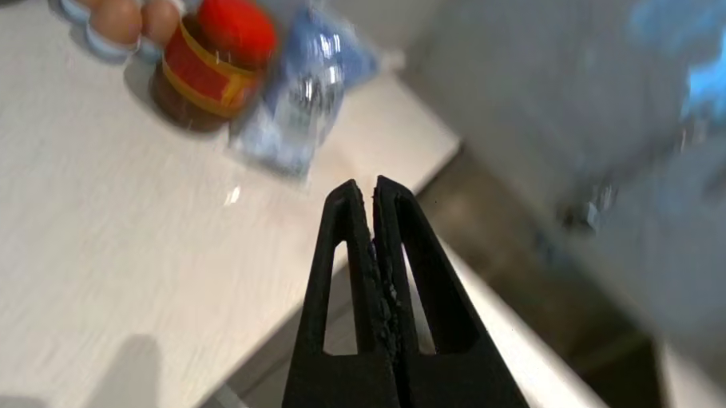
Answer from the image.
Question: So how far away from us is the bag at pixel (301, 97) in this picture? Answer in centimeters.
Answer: 46.9

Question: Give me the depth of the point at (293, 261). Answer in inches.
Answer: 17.1

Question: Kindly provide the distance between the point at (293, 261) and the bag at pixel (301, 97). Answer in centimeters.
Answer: 14.8

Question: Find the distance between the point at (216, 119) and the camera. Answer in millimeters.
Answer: 479

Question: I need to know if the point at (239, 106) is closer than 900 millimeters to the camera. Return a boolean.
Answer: true

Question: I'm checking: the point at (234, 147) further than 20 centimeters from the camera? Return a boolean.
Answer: true

